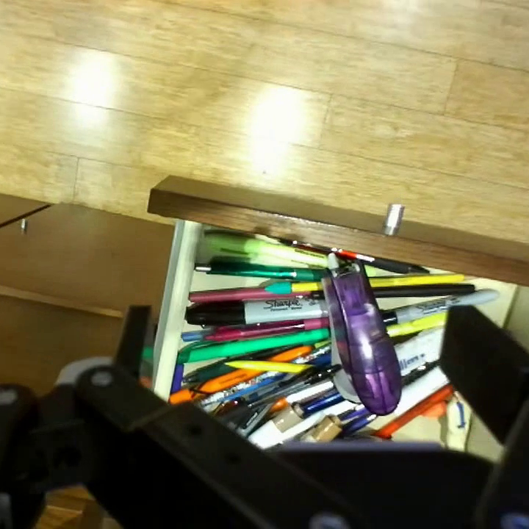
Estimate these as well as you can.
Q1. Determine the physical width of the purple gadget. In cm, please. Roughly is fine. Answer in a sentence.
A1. Side to side, the width of the purple gadget is about 4 cm.

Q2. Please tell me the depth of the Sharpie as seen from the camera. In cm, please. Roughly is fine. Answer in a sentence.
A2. From the lens, the Sharpie is about 46 cm away.

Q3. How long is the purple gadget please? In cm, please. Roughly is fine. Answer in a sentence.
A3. The estimated length of the purple gadget is 12 cm.

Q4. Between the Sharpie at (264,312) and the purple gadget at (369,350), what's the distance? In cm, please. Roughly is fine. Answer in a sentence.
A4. A straight line from the Sharpie to the purple gadget would be 9 cm long.

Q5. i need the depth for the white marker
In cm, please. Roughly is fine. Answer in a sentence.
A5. Looking through the camera, the white marker is about 46 cm away.

